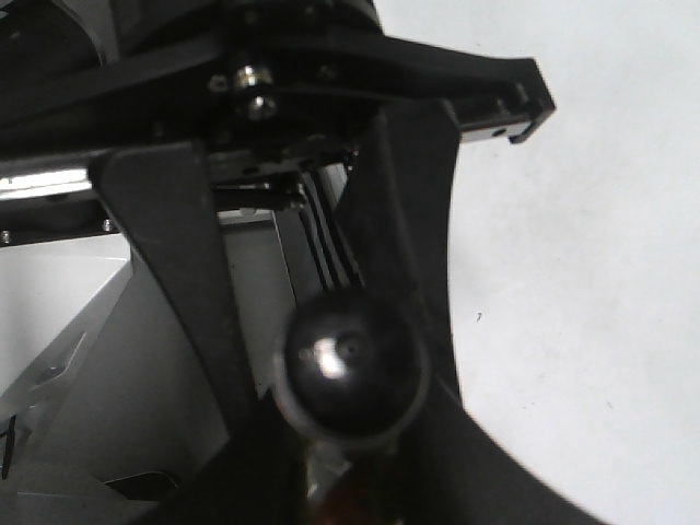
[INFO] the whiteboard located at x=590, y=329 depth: 25 cm
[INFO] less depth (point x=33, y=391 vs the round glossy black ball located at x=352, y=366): the round glossy black ball located at x=352, y=366
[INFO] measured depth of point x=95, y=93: 11 cm
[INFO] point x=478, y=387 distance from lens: 27 cm
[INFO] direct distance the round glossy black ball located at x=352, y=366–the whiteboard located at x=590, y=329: 21 cm
